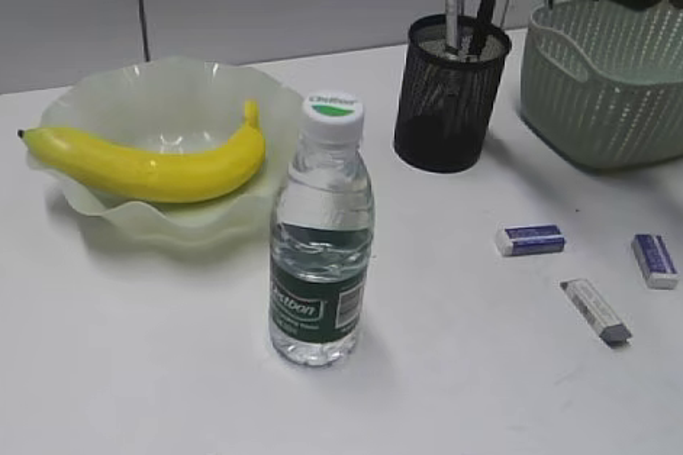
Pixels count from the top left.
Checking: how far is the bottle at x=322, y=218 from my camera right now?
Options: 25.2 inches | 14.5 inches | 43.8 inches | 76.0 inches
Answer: 14.5 inches
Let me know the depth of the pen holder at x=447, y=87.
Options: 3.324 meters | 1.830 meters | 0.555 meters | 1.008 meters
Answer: 0.555 meters
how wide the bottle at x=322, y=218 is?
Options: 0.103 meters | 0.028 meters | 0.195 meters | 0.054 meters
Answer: 0.054 meters
